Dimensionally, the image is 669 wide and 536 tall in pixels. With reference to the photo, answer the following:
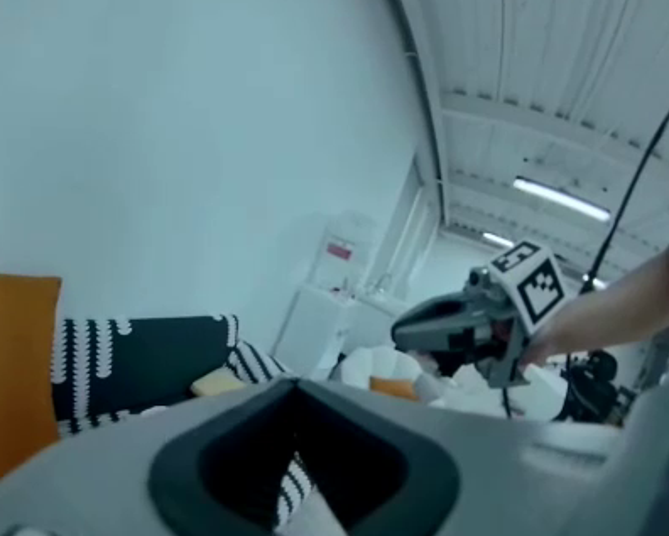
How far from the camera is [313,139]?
49.92 inches

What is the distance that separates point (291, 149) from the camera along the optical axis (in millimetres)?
1158

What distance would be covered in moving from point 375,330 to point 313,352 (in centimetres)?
104.5

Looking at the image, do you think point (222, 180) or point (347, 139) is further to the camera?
point (347, 139)

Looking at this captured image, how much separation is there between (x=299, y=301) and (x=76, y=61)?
5.185 feet

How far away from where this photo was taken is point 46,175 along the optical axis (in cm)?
37.4

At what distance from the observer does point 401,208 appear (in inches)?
138.49

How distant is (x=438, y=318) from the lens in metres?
0.299

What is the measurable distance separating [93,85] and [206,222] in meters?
0.614

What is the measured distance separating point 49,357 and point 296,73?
143.6 cm

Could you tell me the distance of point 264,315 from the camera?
1.449m

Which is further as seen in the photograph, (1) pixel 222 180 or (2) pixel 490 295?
(1) pixel 222 180

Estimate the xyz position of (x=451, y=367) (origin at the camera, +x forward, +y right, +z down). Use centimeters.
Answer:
(30.9, 15.0, 12.4)

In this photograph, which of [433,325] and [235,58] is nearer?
[433,325]

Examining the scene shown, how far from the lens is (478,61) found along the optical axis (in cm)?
177.8

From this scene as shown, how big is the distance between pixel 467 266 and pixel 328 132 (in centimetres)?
533.2

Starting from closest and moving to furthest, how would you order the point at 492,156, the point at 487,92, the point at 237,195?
1. the point at 237,195
2. the point at 487,92
3. the point at 492,156

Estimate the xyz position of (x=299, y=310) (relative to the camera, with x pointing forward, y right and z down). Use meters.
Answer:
(1.645, -0.221, 0.278)

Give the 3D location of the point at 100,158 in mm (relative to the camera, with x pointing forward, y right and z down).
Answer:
(492, -646, -316)

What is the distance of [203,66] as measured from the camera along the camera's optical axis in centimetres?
63.9

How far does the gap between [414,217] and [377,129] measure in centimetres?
258.0

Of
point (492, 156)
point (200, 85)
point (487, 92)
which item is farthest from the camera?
point (492, 156)

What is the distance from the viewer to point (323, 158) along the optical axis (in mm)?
1392
